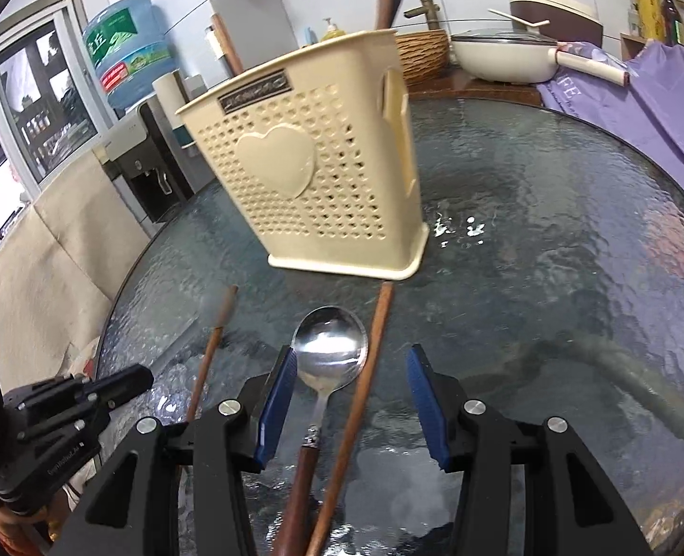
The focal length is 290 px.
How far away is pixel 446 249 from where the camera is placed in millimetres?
209

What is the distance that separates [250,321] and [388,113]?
17.6 cm

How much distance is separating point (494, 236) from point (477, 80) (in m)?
0.61

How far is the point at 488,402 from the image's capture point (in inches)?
5.02

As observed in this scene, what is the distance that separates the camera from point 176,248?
359 millimetres

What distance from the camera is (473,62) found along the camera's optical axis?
19.21 inches

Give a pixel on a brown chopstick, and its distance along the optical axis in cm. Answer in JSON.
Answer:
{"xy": [364, 377], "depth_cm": 15.4}

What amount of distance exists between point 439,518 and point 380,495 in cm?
3.2

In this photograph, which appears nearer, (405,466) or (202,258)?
(405,466)

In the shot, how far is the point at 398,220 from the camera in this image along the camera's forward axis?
0.17m

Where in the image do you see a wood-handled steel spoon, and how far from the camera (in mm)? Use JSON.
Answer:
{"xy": [329, 349], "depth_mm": 157}

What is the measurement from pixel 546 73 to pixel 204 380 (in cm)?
80.9

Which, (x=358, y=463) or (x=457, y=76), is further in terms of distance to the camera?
(x=457, y=76)

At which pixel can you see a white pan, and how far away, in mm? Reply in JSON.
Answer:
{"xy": [506, 55], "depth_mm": 410}

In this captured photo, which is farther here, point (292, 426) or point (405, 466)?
point (292, 426)

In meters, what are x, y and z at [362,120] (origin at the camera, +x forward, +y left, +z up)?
(0.121, -0.009, 0.073)

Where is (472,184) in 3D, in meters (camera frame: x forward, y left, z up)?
(0.257, -0.128, 0.092)

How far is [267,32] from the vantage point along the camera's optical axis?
738 millimetres

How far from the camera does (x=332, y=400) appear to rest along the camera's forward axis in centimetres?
15.6

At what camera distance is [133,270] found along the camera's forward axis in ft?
1.21
